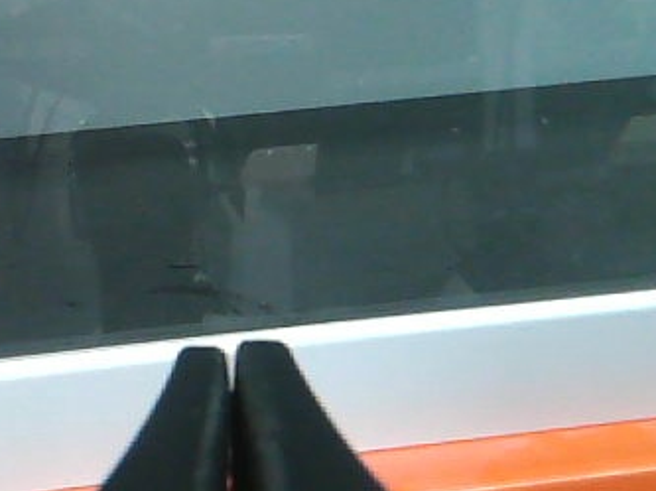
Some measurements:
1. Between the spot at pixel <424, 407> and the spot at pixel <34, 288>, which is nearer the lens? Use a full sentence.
Of the spot at pixel <34, 288> and the spot at pixel <424, 407>, the camera is closer to the spot at pixel <424, 407>.
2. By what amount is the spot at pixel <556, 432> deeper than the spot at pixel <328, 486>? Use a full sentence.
The spot at pixel <556, 432> is farther from the camera than the spot at pixel <328, 486> by 19.3 centimeters.
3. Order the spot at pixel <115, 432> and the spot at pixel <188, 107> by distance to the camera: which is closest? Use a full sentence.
Comparing the spot at pixel <115, 432> and the spot at pixel <188, 107>, the smaller distance from the camera belongs to the spot at pixel <115, 432>.
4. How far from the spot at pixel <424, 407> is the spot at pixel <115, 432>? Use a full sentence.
A string stretched from the spot at pixel <115, 432> to the spot at pixel <424, 407> would measure 8.3 centimeters.
